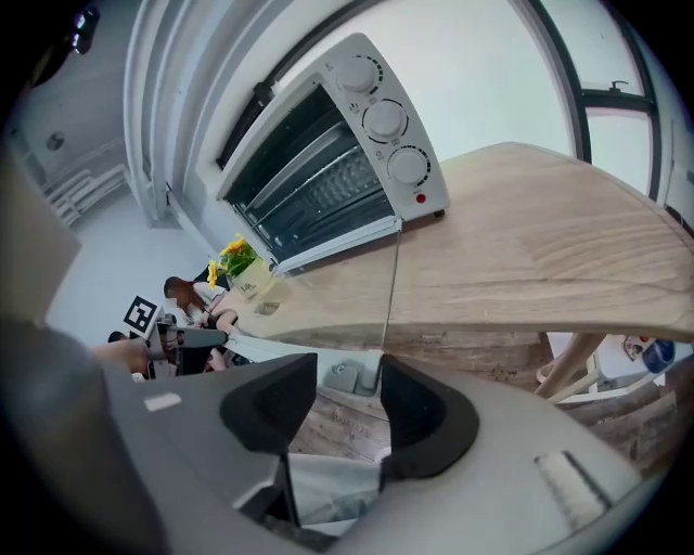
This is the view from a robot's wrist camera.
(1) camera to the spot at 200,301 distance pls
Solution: Roughly 110.3 cm.
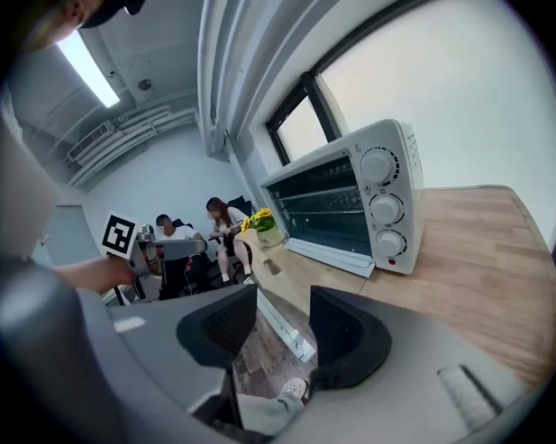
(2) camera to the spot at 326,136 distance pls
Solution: Roughly 100.0 cm.
